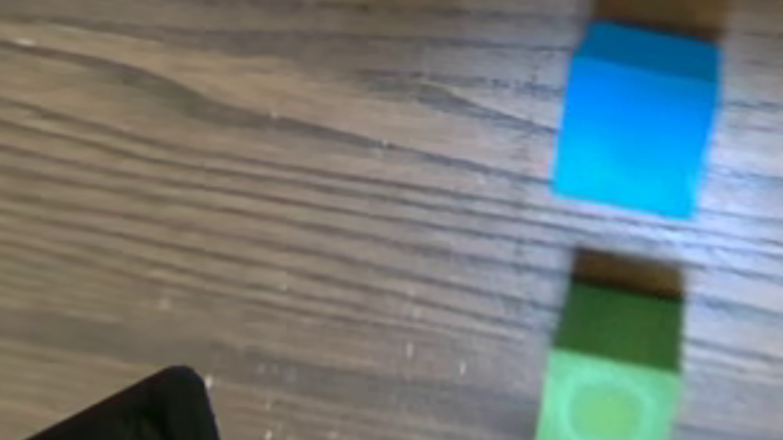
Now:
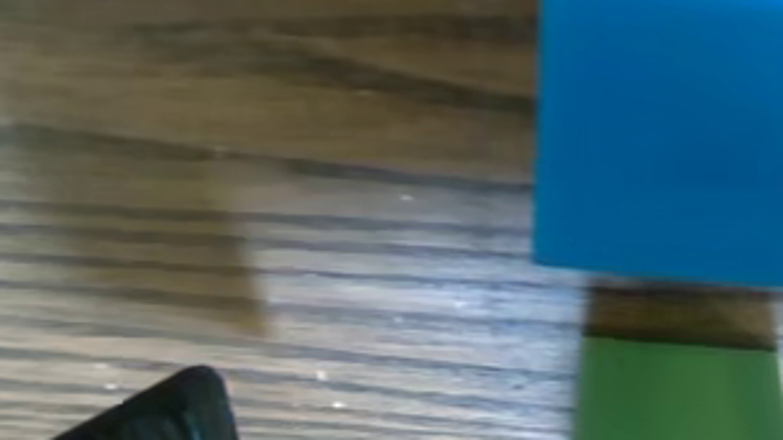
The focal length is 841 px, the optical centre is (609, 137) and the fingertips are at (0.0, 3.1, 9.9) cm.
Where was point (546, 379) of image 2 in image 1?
[544, 311]
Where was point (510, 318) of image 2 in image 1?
[527, 265]
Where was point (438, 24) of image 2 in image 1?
[514, 85]
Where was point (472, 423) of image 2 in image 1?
[495, 334]
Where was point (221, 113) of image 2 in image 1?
[393, 122]
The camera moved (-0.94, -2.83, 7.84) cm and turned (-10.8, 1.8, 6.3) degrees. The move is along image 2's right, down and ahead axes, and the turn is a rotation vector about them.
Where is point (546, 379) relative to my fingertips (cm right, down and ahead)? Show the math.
In image 1: (544, 311)
Lens distortion: small
Without the rotation = (544, 311) rotated by (10.8, -1.8, -6.3) degrees = (530, 158)
Disparity in y = 158 − 379 = -221 px
Pixels from centre = 158 − 137 = 21 px
Depth = (focal length × move down − pixels from centre × move ahead) ÷ disparity = (841 × (-2.83) − 21 × 7.84) ÷ (-221) = (-2380.03 − 164.64) ÷ (-221) = -2544.67 ÷ (-221) = 11.5 cm
Right of the camera = (x − centre x) × depth ÷ focal length = (546 − 609) × 11.5 ÷ 841 = -0.9 cm
Down from the camera = (y − centre y) × depth ÷ focal length = (379 − 137) × 11.5 ÷ 841 = 3.3 cm
Offset = (right, down, depth) − fingertips = (-0.9, 3.3, 11.5) − (0.0, 3.1, 9.9) = (-0.9, 0.2, 1.6) cm
Between the fingers? maybe
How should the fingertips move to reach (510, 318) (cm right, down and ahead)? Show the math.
In image 1: (527, 265)
Lens distortion: small
Without the rotation = (527, 265) rotated by (10.8, -1.8, -6.3) degrees = (507, 116)
Disparity in y = 116 − 318 = -202 px
Pixels from centre = 116 − 137 = -21 px
Depth = (focal length × move down − pixels from centre × move ahead) ÷ disparity = (841 × (-2.83) − (-21) × 7.84) ÷ (-202) = (-2380.03 − (-164.64)) ÷ (-202) = -2215.39 ÷ (-202) = 11.0 cm
Right of the camera = (x − centre x) × depth ÷ focal length = (510 − 609) × 11.0 ÷ 841 = -1.3 cm
Down from the camera = (y − centre y) × depth ÷ focal length = (318 − 137) × 11.0 ÷ 841 = 2.4 cm
Offset = (right, down, depth) − fingertips = (-1.3, 2.4, 11.0) − (0.0, 3.1, 9.9) = (-1.3, -0.7, 1.1) cm
Between the fingers? maybe
